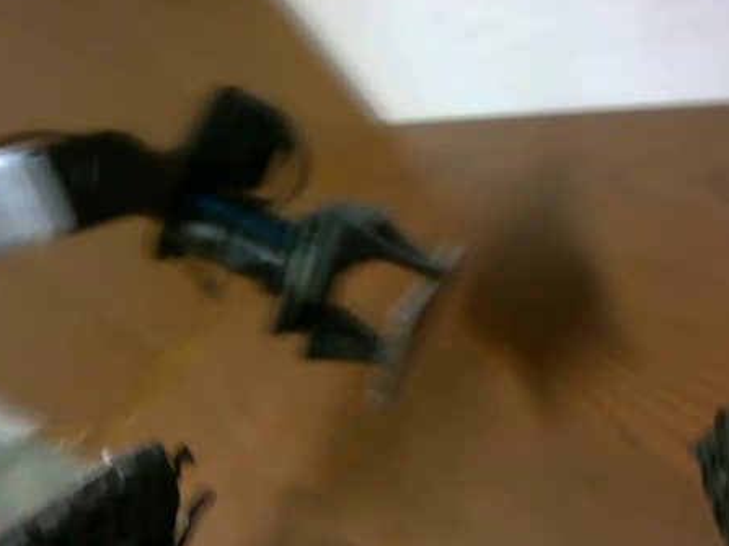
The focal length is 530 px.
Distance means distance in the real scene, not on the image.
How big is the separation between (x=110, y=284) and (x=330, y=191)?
15.51 inches

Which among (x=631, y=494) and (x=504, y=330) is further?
(x=504, y=330)

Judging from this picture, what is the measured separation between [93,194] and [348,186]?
0.605 metres

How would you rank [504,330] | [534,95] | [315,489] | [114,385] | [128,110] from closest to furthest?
[504,330]
[315,489]
[534,95]
[128,110]
[114,385]

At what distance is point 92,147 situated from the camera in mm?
342

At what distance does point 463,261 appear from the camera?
58.5cm

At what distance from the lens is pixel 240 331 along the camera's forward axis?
83.5 cm

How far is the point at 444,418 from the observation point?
463mm

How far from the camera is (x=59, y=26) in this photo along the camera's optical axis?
75.5 centimetres

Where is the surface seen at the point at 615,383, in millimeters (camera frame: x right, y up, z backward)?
(186, -82, -373)

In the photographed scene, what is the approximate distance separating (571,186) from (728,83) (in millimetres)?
171

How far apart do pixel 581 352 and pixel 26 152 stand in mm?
402

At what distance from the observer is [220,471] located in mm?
632

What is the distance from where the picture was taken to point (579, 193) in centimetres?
52.9

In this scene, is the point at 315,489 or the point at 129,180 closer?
the point at 129,180

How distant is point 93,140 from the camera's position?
13.49 inches

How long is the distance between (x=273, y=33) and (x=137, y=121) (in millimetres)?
262

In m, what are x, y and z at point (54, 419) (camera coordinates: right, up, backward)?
(-0.502, -0.240, -0.915)

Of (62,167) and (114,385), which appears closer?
(62,167)

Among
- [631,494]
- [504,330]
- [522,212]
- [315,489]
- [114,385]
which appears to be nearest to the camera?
[631,494]

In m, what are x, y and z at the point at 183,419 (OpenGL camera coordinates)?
(-0.251, -0.207, -0.772)

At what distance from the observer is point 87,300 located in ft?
2.964

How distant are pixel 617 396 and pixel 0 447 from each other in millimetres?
940
